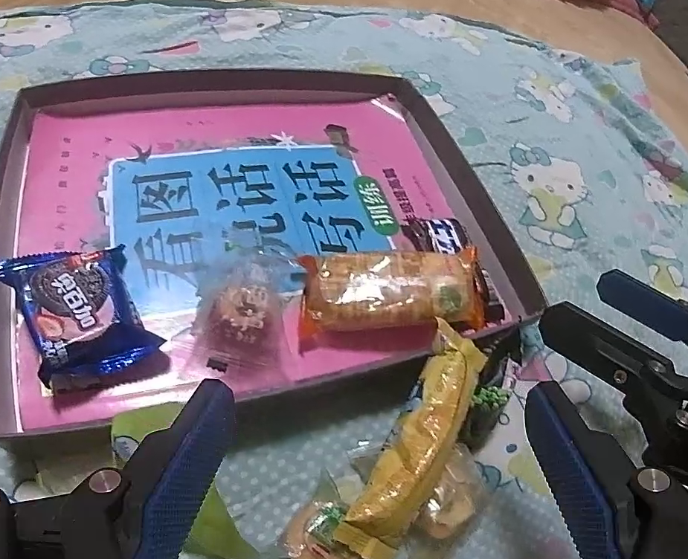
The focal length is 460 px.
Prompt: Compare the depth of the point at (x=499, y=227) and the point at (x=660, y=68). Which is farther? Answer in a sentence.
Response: Of the point at (x=499, y=227) and the point at (x=660, y=68), the one farther from the camera is the point at (x=660, y=68).

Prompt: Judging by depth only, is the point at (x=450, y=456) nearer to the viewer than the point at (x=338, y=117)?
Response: yes

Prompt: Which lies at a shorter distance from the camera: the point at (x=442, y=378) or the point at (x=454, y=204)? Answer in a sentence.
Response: In the comparison between the point at (x=442, y=378) and the point at (x=454, y=204), the closer to the camera is the point at (x=442, y=378).

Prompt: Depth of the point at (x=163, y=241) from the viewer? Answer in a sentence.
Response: The point at (x=163, y=241) appears at a camera distance of 9.6 inches.

